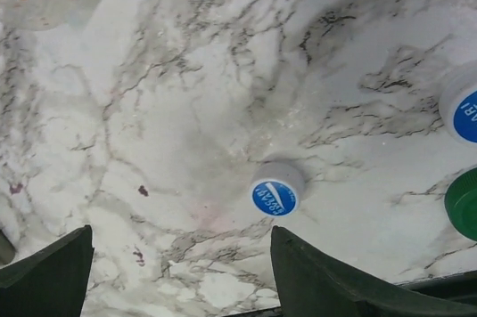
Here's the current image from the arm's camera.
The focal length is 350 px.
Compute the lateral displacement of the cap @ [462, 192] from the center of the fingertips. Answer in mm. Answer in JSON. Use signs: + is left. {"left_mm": -129}
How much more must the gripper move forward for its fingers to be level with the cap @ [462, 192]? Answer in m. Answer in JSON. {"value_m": 0.020}
